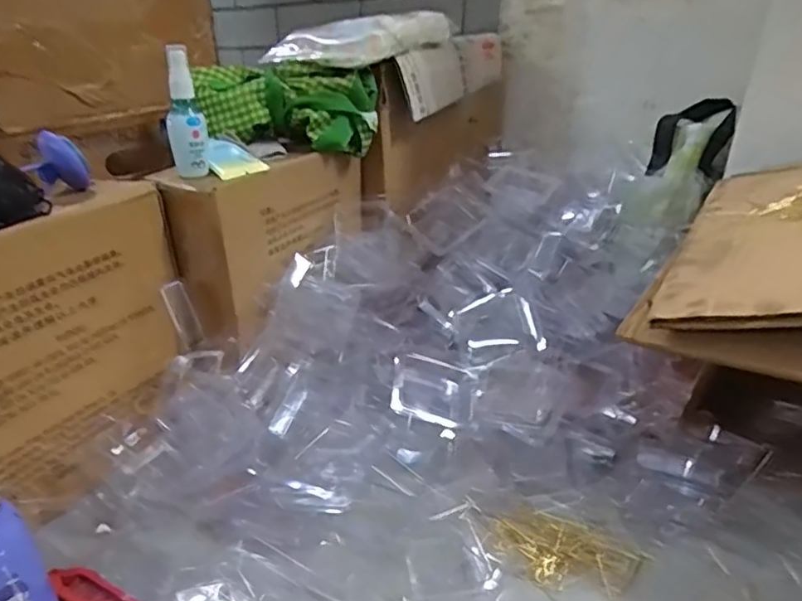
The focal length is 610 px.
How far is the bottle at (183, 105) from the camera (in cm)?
61.1
